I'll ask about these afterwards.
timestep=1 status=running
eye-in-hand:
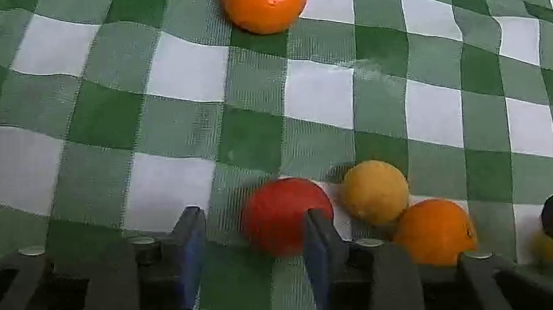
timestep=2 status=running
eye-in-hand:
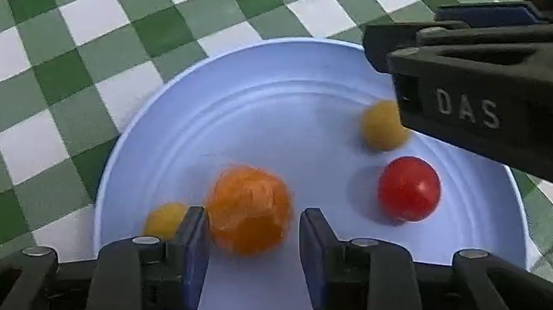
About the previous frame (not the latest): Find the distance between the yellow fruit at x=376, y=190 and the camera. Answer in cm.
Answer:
19.3 centimeters
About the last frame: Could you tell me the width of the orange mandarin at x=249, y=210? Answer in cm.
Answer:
3.6 centimeters
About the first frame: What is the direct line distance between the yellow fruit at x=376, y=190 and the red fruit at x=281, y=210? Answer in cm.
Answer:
4.3 centimeters
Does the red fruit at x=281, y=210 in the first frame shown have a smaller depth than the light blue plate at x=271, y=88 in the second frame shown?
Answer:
yes
